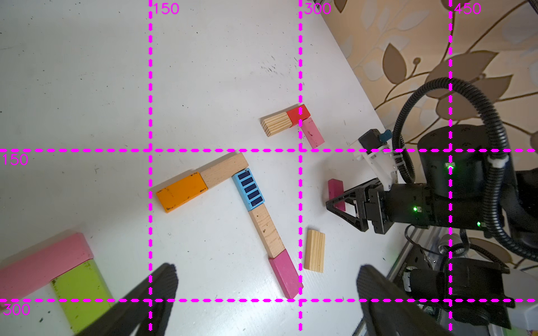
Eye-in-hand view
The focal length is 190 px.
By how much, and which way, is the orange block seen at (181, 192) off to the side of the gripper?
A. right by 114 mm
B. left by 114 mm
B. left by 114 mm

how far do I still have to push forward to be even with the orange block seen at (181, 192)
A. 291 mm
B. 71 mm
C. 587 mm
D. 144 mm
D. 144 mm

